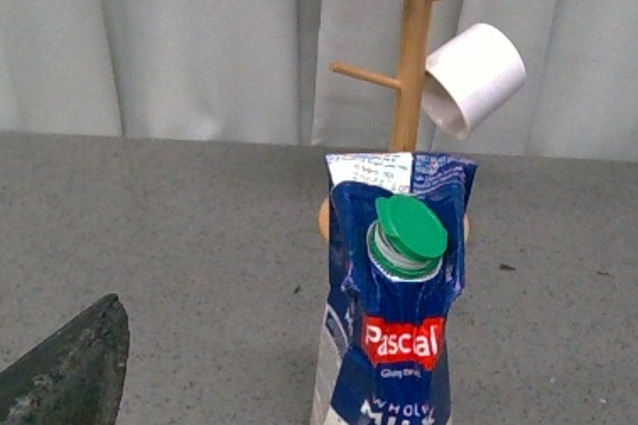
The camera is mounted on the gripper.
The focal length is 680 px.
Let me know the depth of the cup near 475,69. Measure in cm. It's about 50.4 centimetres away.
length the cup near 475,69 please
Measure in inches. 3.5 inches, roughly.
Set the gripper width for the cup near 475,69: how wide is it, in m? I'd say 0.062 metres.
